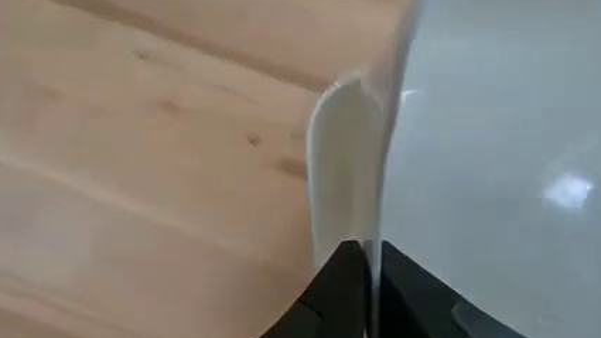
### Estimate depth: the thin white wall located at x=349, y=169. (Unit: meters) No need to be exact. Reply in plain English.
In camera coordinates, the thin white wall located at x=349, y=169 has a depth of 0.22 m.

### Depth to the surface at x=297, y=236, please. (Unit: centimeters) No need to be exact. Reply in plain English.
The surface at x=297, y=236 appears at a camera distance of 21 cm.

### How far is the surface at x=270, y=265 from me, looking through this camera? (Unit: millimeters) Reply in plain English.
The distance from the camera to the surface at x=270, y=265 is 214 mm.

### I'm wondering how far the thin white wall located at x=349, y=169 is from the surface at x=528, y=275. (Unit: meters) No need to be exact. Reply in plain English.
The distance from the surface at x=528, y=275 to the thin white wall located at x=349, y=169 is 0.09 m.

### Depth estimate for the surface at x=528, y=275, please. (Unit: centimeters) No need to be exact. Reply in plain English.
Relative to the camera, the surface at x=528, y=275 sits at a depth of 16 cm.

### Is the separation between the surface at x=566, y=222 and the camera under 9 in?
Yes.

